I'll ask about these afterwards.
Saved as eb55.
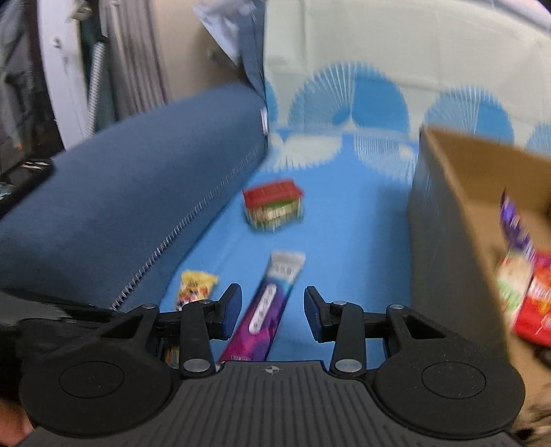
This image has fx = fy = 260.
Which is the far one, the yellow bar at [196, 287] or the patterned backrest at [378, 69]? The patterned backrest.
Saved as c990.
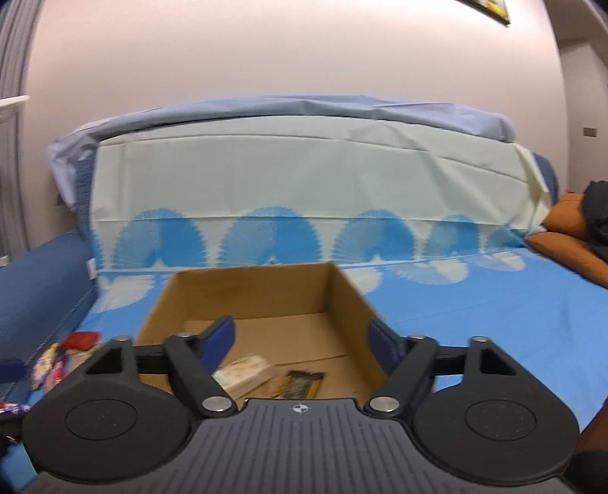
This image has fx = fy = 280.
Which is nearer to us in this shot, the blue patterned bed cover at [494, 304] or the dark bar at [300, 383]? The dark bar.
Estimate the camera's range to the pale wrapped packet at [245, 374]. ~0.337 m.
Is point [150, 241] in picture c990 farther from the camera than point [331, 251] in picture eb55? Yes.
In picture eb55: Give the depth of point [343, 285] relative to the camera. ~0.259 m.
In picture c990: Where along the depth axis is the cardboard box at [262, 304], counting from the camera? ~0.505 m.
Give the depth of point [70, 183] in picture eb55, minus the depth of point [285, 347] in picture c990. -0.249 m.
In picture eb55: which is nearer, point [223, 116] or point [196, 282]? Point [196, 282].
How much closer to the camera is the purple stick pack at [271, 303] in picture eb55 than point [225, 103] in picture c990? 0.451 m.
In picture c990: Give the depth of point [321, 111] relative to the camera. ~0.745 m.
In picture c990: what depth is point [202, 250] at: ~0.704 m.
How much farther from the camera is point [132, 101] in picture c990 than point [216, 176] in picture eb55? 0.331 m.
